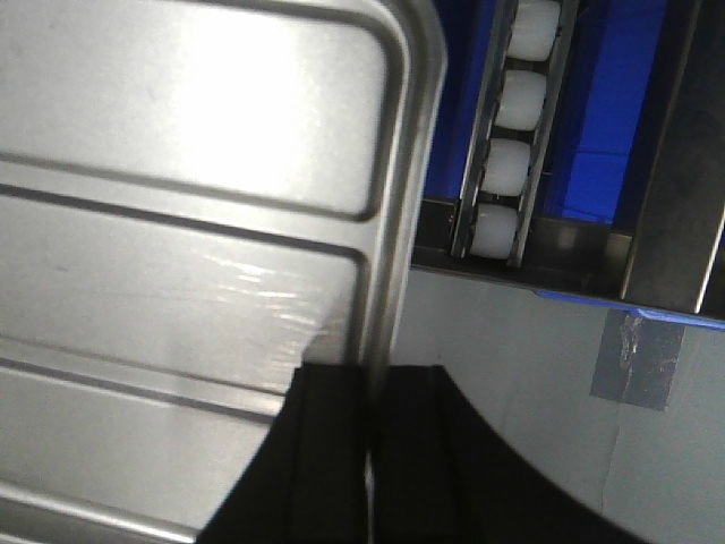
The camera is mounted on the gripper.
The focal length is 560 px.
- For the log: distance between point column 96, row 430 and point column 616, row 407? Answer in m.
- Approx. 1.011 m
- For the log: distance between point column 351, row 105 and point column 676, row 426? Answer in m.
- Approx. 1.072 m
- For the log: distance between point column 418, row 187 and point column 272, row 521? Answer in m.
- Approx. 0.067 m
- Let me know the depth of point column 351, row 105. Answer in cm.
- Approx. 11.2 cm
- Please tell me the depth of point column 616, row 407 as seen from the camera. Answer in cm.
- Approx. 98.1 cm
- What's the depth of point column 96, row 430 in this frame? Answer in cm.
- Approx. 13.5 cm
